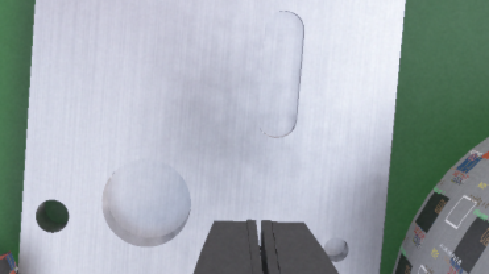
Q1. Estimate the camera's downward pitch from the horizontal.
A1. roughly 83 degrees

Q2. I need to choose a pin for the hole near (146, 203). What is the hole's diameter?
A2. roughly 4.5 cm

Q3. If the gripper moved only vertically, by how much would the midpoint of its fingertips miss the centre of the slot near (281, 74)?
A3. roughly 2.9 cm

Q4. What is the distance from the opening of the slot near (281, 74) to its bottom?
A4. roughly 0.7 cm

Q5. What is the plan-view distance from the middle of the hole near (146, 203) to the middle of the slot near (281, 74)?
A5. roughly 9.2 cm

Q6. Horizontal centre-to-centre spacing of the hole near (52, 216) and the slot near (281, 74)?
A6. roughly 13.4 cm

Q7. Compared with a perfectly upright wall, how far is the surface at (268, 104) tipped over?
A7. roughly 90 degrees

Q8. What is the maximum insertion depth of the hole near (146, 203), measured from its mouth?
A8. roughly 1.9 cm

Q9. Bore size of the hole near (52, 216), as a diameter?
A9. roughly 1.7 cm

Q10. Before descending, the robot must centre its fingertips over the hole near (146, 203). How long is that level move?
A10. roughly 6.4 cm

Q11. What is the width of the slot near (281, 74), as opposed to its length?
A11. roughly 1.9 cm

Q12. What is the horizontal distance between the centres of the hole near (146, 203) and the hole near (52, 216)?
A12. roughly 4.8 cm

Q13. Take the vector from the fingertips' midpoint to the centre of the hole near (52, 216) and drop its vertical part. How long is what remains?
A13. roughly 10.6 cm

